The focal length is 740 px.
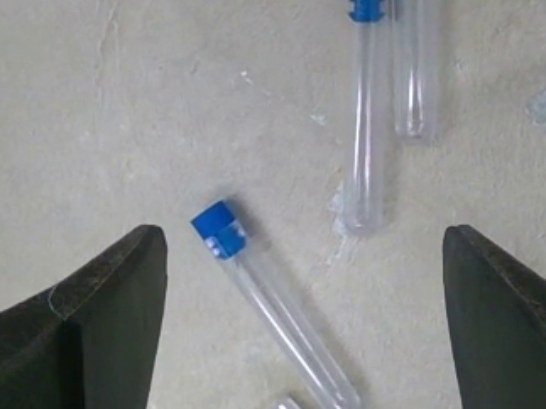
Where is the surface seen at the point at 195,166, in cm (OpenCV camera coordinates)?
(-2.6, -1.3, 24.6)

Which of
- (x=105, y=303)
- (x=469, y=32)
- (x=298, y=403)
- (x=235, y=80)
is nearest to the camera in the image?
(x=105, y=303)

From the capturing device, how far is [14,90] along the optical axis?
25.8 centimetres

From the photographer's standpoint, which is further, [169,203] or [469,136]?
[169,203]

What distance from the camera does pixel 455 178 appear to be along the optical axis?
0.22 meters

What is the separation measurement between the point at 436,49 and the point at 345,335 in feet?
0.32

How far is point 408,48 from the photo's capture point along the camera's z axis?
21.7cm

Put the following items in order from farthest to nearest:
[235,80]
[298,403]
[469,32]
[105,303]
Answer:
[298,403]
[235,80]
[469,32]
[105,303]

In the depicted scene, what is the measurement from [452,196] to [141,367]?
128 millimetres

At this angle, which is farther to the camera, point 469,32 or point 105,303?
point 469,32

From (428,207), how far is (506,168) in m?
0.03

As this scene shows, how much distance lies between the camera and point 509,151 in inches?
8.59

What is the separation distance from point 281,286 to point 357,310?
2.7cm

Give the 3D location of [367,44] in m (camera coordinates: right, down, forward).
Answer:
(0.029, -0.049, 0.222)

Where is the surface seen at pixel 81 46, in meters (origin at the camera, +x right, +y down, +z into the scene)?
(-0.064, -0.053, 0.247)

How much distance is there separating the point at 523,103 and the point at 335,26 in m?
0.06

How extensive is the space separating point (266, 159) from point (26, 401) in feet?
0.54

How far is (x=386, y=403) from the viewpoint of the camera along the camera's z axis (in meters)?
0.25

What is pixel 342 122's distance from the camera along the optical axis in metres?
0.23

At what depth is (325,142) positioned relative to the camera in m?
0.23

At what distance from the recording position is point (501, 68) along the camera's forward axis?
8.40 inches

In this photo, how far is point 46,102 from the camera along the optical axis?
256 mm

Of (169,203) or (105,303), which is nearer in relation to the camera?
(105,303)
